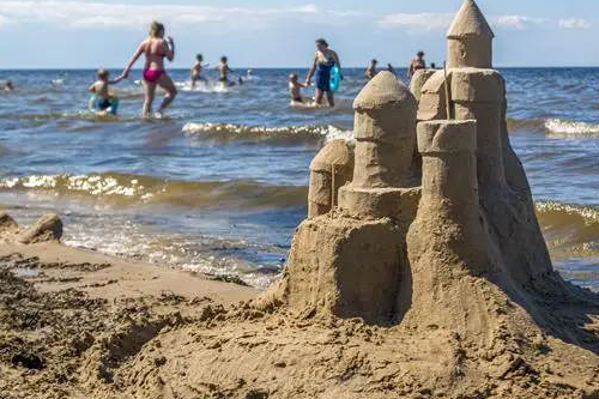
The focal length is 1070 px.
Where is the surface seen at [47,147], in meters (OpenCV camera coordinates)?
(-4.18, -0.85, 17.64)

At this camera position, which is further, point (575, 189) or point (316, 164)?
point (575, 189)

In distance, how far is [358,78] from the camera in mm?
61061

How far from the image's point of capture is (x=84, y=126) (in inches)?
842

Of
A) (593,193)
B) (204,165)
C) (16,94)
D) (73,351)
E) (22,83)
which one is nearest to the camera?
(73,351)

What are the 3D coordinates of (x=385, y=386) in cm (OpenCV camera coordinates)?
(34, 75, 435)

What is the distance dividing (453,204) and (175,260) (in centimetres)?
430

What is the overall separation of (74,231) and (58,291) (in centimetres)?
293

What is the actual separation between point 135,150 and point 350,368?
510 inches

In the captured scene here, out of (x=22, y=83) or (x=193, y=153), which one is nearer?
(x=193, y=153)

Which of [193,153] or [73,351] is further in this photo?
[193,153]

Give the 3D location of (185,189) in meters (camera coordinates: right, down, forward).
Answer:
(-1.33, -0.11, 12.40)

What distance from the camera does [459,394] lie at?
4.32 meters

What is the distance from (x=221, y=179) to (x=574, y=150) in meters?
5.65

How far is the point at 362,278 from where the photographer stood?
480cm

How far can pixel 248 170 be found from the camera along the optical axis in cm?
1438

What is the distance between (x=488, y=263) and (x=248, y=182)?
26.5ft

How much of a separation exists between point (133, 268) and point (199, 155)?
8.57m

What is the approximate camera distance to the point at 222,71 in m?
36.7

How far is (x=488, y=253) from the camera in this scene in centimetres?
473

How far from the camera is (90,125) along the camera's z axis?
21.5 meters

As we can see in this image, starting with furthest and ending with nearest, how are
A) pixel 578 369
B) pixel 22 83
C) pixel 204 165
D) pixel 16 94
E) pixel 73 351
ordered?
pixel 22 83 → pixel 16 94 → pixel 204 165 → pixel 73 351 → pixel 578 369

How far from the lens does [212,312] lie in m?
5.44
